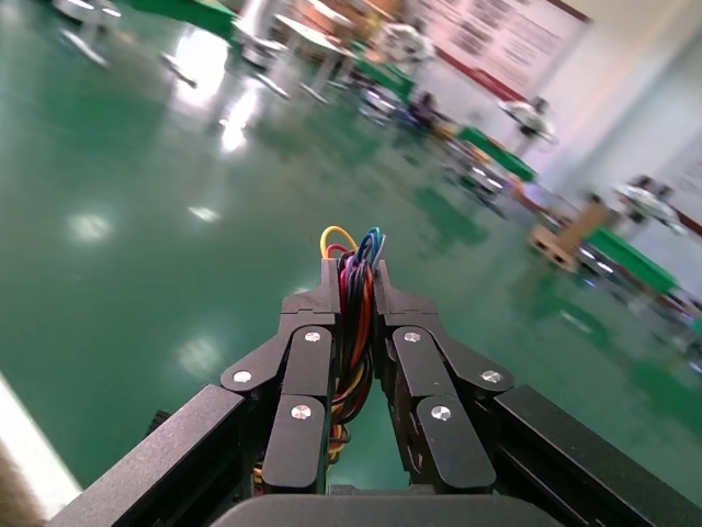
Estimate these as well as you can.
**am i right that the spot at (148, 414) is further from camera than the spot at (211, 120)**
no

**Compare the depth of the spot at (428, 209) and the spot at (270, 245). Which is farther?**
spot at (428, 209)

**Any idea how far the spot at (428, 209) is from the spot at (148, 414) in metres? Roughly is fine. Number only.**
3.2

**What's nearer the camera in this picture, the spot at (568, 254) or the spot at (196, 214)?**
spot at (196, 214)

